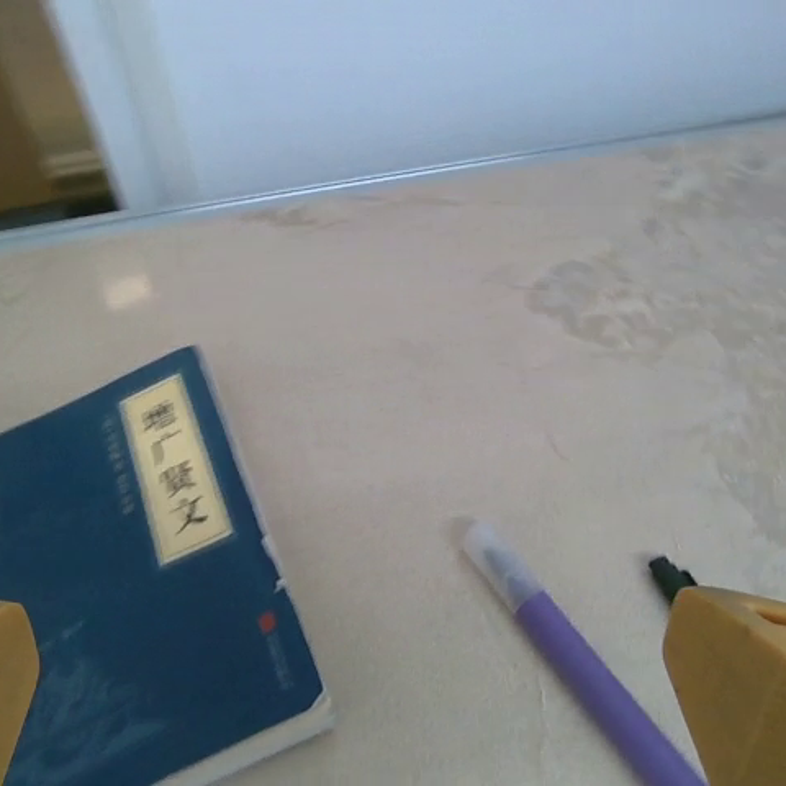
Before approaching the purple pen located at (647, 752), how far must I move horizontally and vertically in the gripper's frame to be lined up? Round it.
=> right 10 cm, down 12 cm
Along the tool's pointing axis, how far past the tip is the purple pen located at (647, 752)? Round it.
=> about 6 cm
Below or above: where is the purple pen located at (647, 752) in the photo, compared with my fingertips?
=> below
